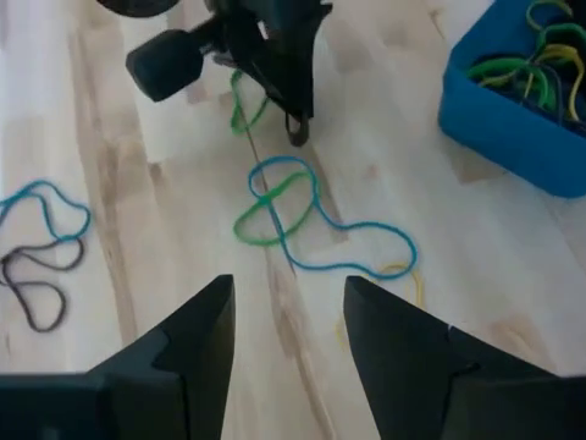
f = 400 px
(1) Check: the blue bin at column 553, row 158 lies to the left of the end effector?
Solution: no
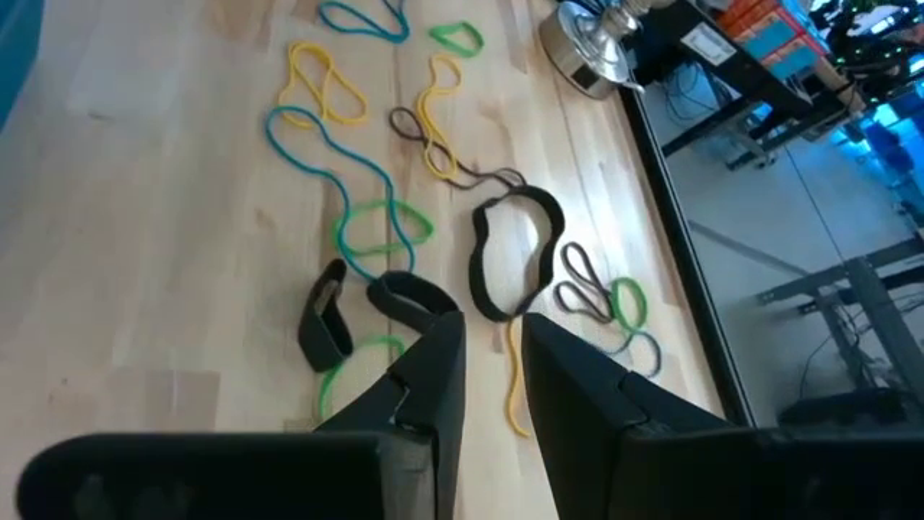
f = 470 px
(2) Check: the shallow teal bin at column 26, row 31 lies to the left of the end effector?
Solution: yes
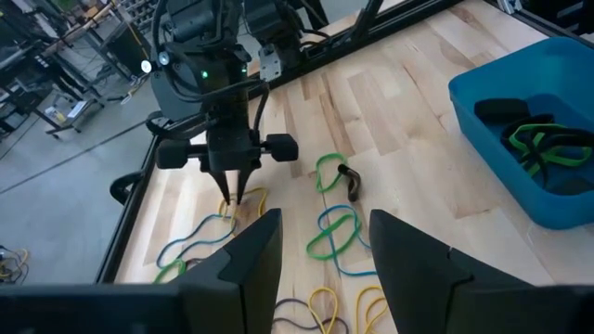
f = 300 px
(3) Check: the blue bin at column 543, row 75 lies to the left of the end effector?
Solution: no
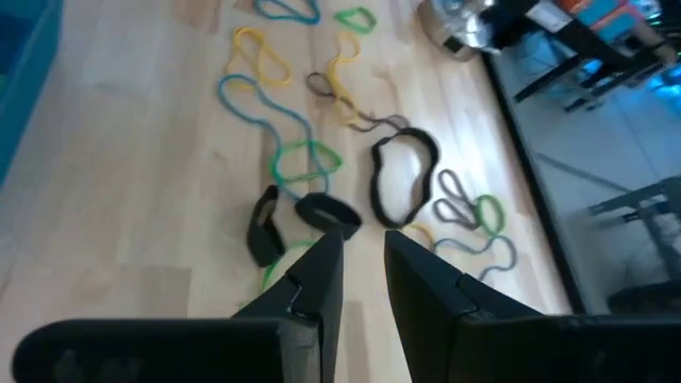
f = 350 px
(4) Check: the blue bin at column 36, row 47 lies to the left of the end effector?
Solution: yes
